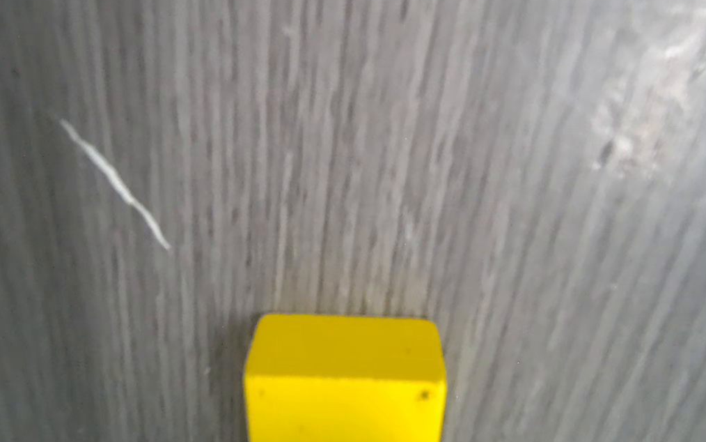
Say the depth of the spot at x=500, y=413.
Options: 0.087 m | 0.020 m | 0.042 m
0.087 m
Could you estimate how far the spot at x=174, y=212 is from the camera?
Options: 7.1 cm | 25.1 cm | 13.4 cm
7.1 cm
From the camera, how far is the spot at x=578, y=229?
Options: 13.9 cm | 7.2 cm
7.2 cm
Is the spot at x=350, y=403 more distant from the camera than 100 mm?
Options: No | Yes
No
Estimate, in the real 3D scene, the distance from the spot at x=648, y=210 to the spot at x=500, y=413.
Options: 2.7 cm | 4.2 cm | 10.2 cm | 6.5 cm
4.2 cm
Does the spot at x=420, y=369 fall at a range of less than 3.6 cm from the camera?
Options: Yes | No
No
